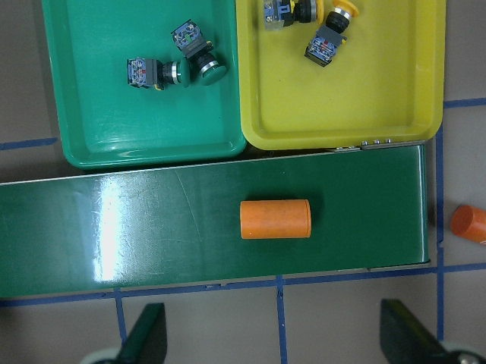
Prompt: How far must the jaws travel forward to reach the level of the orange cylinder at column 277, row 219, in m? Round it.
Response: 0.25

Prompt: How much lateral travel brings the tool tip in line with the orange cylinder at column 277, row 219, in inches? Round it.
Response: right: 1

